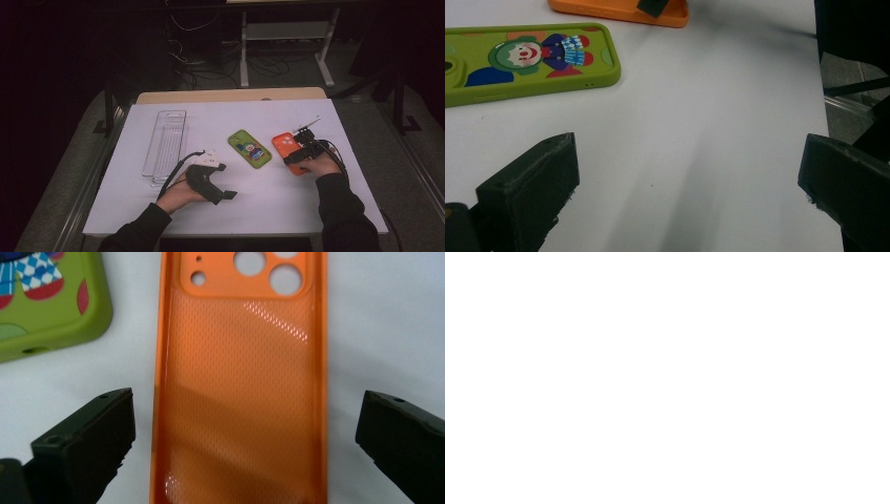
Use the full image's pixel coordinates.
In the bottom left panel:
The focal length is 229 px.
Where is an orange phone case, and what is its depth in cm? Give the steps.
Pixel: (238, 389)
Edges: (155, 377), (325, 377)
Apparent size = 325 − 155 = 170 px
Physical size ≈ 7.7 cm
Distance from the camera = focal length × physical size ÷ apparent size = 229 × 7.7 ÷ 170 = 10.4 cm
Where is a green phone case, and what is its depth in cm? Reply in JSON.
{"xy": [47, 299], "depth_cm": 10.4}
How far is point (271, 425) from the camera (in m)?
0.104
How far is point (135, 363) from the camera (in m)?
0.110
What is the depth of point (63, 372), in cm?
11.1
